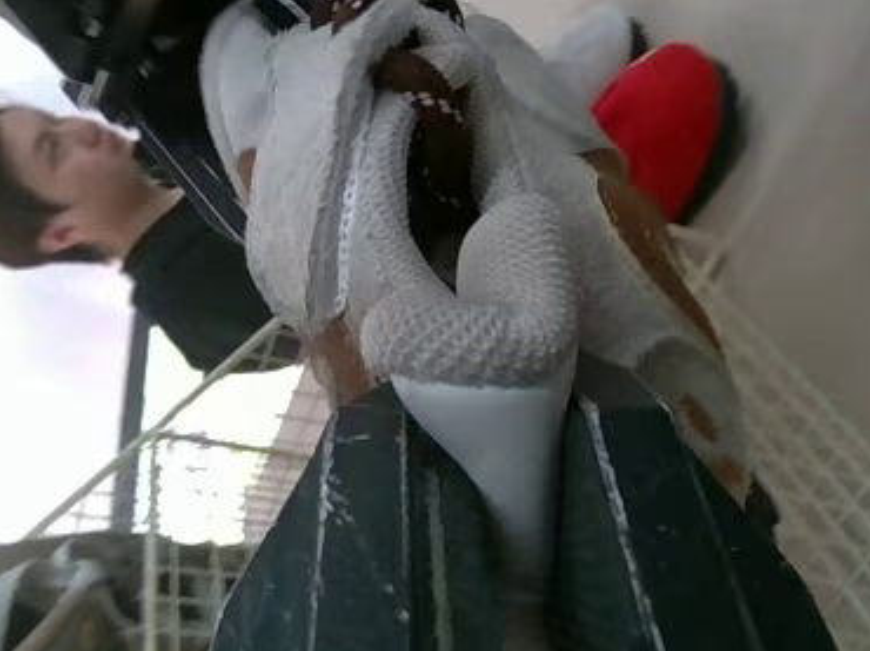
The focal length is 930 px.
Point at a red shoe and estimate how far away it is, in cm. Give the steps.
Position in the image: (666, 111)
Opposite edges: (625, 71), (726, 172)
Span in pixels = √((726 - 625)² + (172 - 71)²) = 143 px
Actual span ≈ 5.8 cm
Depth = focal length · actual span / span in pixels = 930 · 5.8 / 143 = 37.7 cm
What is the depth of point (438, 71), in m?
0.110
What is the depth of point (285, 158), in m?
0.111
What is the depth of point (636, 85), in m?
0.369
